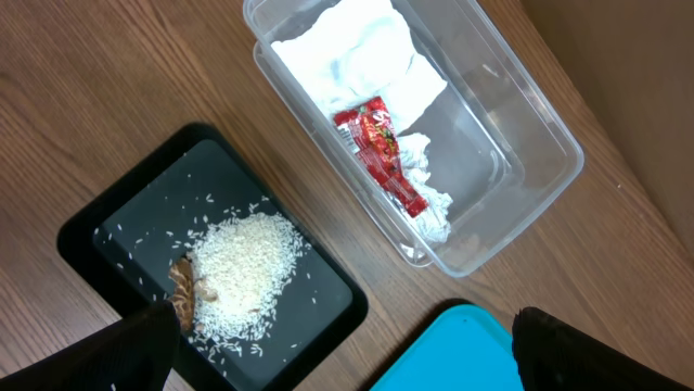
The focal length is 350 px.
Between point (228, 118) and point (572, 95), the one that lies farther from the camera is point (572, 95).
Between point (595, 357) and point (412, 136), the one that lies farther from the camera is point (412, 136).
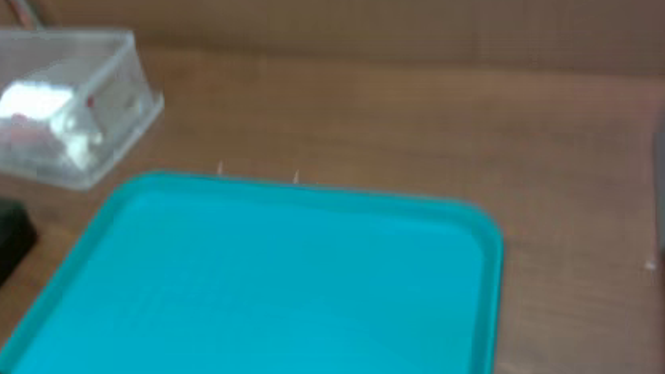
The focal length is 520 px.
Between point (219, 35) and point (355, 186), the one that lies farther from the camera is point (219, 35).
Between point (662, 274) and point (493, 159), the one that lies farther from the camera is point (493, 159).
